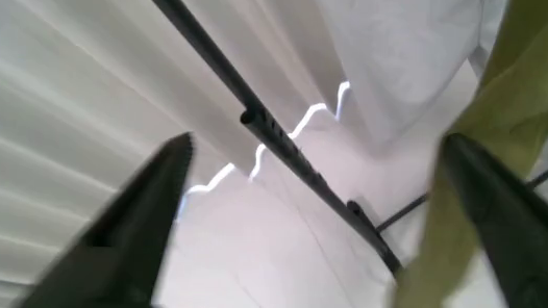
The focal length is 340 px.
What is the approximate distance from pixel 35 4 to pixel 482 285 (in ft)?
4.111

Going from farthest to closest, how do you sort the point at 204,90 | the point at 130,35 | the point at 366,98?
1. the point at 204,90
2. the point at 130,35
3. the point at 366,98

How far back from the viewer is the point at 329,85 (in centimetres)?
127.5

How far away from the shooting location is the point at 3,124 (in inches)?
34.66

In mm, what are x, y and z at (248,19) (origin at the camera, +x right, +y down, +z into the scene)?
(-78, -402, 1007)

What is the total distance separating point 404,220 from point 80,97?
0.991m

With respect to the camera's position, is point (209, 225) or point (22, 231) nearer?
point (22, 231)

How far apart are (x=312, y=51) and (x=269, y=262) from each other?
2.422 feet

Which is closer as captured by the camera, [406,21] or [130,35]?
[406,21]

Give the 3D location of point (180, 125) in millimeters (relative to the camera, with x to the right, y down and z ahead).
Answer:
(-306, -93, 1119)

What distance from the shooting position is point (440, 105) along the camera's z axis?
1159 millimetres

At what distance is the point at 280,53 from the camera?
3.729 ft

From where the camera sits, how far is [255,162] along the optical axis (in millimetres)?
1418

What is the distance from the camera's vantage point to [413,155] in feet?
3.664

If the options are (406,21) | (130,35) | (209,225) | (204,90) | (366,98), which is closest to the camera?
(406,21)

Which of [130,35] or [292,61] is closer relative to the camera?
[130,35]

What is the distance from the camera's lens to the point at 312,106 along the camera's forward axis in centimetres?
137.7

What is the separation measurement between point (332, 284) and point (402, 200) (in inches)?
13.47

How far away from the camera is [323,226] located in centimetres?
114.5

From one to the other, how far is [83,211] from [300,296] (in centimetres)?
77.9

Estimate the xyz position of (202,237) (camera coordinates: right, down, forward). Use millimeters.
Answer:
(-286, 335, 1362)

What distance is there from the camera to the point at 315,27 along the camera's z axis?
108.9 cm

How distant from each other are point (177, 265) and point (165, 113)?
63.3cm
